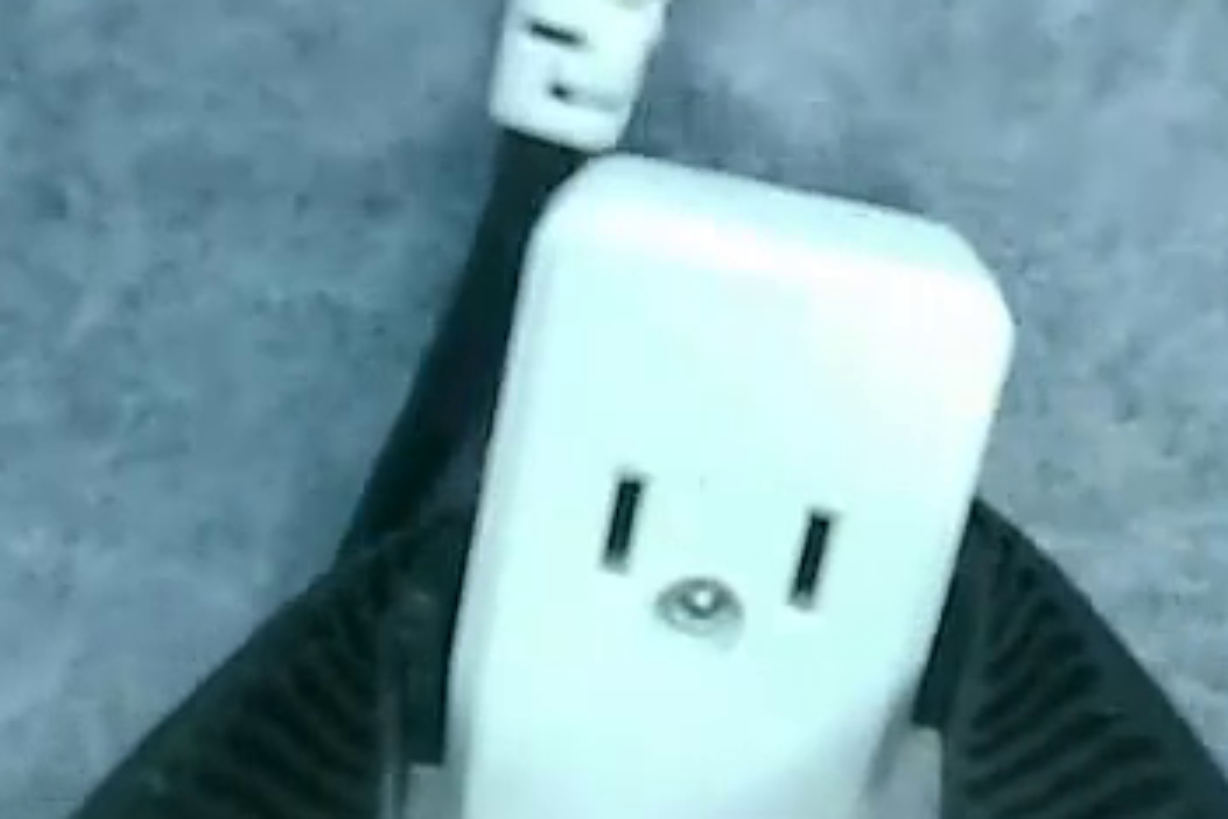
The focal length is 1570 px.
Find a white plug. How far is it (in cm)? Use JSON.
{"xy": [750, 372], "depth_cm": 9.7}
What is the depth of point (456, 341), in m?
0.115
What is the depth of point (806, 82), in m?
0.114
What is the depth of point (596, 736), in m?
0.103
